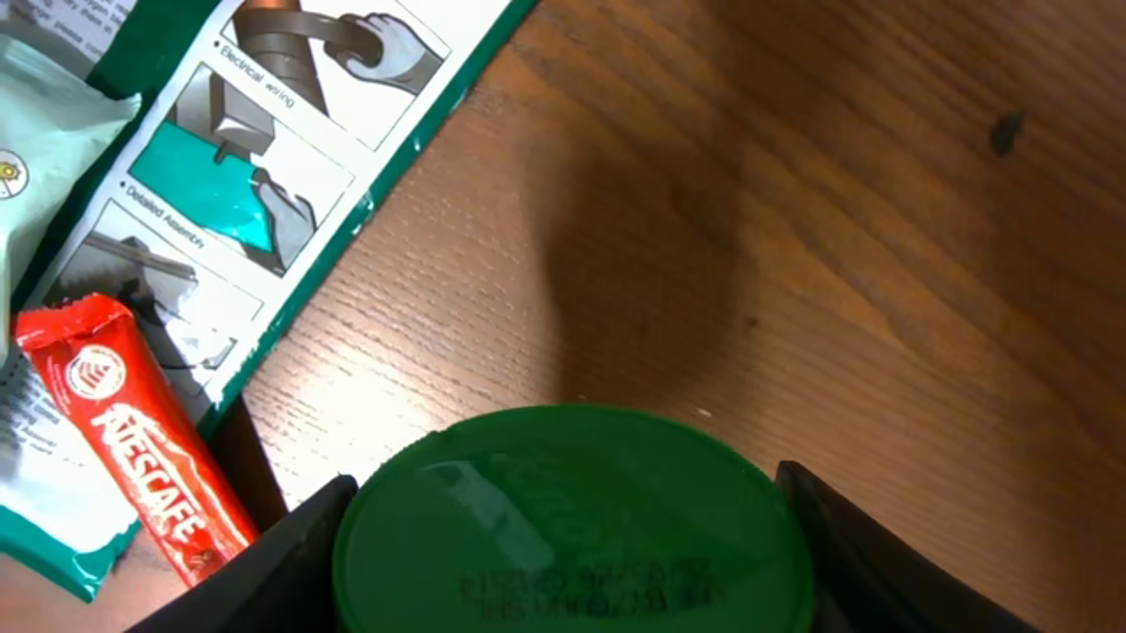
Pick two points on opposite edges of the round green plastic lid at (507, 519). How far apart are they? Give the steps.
True span ≈ 6.1 cm
Opposite edges: (343, 519), (794, 519)
Span in pixels = 794 − 343 = 451 px
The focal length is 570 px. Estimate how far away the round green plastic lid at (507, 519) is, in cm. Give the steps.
Depth = focal length × true span / span in pixels = 570 × 6.1 / 451 = 7.7 cm
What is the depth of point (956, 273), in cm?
20.1
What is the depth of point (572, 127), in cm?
18.3
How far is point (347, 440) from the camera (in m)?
0.19
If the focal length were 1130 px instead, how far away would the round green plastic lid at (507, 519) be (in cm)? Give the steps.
Depth = focal length × true span / span in pixels = 1130 × 6.1 / 451 = 15.3 cm
